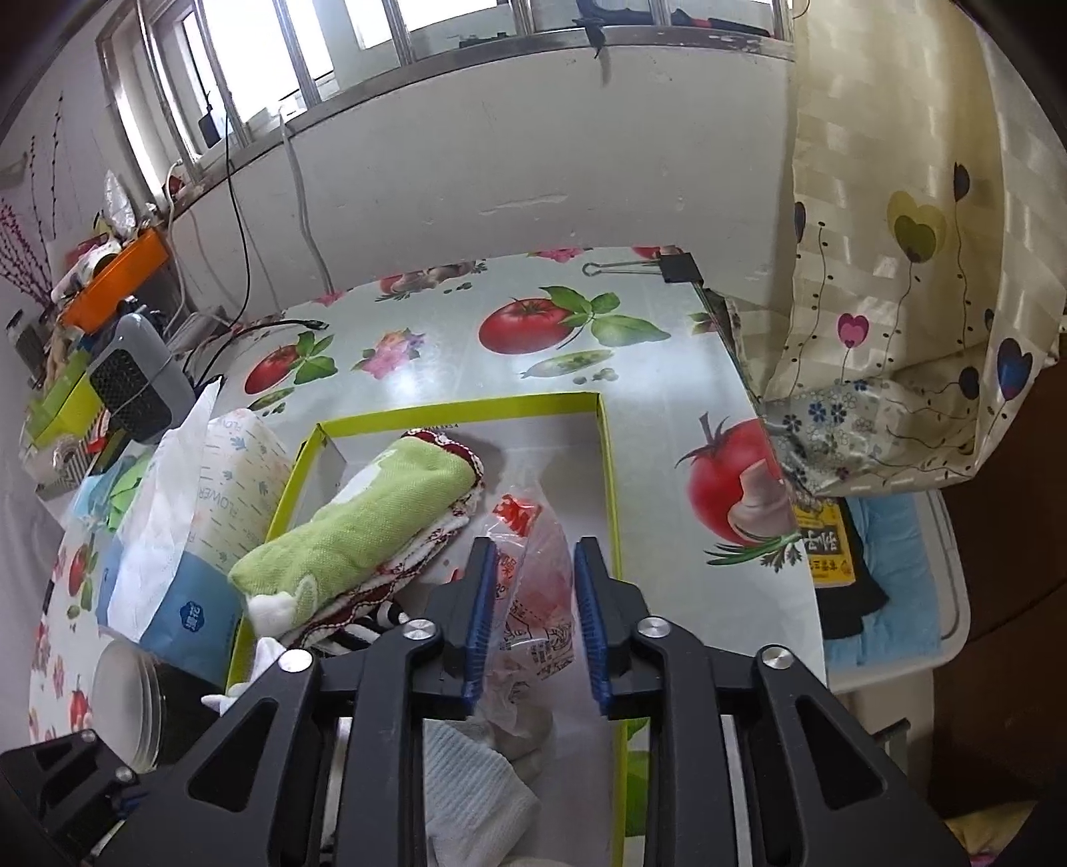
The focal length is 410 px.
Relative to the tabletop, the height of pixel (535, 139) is 9.1 centimeters.
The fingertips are 3.6 centimeters off the tabletop.
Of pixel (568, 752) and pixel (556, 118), pixel (556, 118) is higher.
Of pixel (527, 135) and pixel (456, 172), pixel (456, 172) is lower.
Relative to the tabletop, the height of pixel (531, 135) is 9.7 centimeters.
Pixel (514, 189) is 3.3 centimeters above the tabletop.
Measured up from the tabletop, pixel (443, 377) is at 0.0 centimeters.
